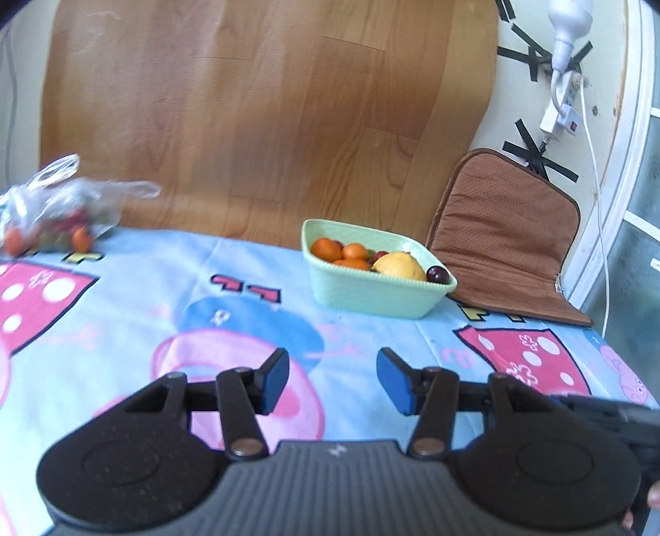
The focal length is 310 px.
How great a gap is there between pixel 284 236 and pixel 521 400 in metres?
0.412

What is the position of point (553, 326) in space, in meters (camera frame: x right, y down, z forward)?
(0.341, 0.068, 0.397)

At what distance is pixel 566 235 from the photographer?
525mm

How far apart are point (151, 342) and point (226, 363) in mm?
65

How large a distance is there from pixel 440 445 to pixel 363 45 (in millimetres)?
440

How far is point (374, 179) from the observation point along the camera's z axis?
0.445m

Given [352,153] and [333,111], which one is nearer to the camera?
[333,111]

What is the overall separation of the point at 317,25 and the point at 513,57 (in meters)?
0.329

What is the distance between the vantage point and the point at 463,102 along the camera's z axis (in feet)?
1.198

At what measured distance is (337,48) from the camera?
1.047ft

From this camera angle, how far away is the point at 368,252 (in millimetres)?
419

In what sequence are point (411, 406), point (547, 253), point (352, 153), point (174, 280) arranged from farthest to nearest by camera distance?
point (547, 253), point (352, 153), point (174, 280), point (411, 406)

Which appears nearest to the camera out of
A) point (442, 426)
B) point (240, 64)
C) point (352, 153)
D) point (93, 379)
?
point (442, 426)

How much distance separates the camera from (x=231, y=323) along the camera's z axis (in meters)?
0.253

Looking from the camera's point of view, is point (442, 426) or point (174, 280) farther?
point (174, 280)

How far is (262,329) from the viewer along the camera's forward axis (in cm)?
25.8

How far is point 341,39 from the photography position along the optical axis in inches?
12.31

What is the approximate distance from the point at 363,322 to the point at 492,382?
0.712ft

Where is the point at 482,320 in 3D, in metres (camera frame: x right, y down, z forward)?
(0.185, 0.048, 0.363)

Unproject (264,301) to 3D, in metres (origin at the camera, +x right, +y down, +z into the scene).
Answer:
(-0.072, 0.017, 0.296)

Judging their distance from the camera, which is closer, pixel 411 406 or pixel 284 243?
pixel 411 406

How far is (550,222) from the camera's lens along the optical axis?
49.8 cm

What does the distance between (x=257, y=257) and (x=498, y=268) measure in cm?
42.7
